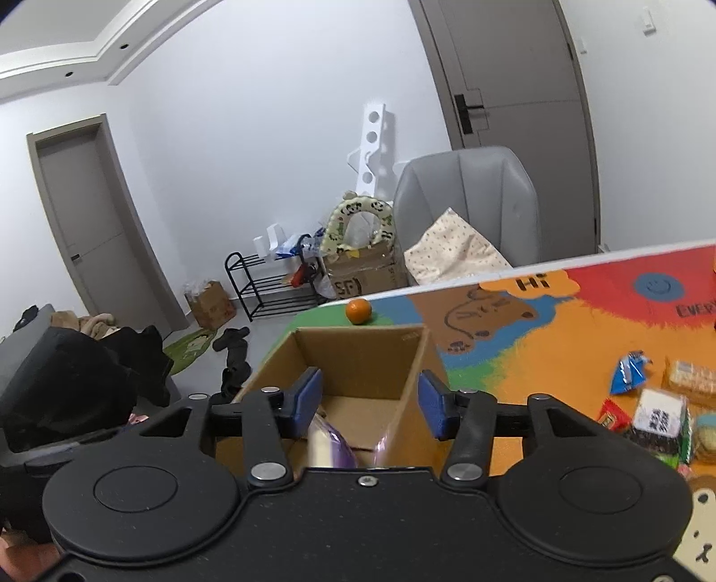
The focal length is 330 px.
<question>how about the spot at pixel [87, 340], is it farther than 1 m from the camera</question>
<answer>No</answer>
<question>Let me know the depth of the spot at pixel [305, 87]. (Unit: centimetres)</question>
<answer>167</answer>
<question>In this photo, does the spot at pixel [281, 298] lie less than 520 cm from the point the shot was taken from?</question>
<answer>Yes</answer>
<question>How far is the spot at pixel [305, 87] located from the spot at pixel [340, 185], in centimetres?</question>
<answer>65</answer>
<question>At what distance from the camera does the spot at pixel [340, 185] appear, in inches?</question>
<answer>76</answer>
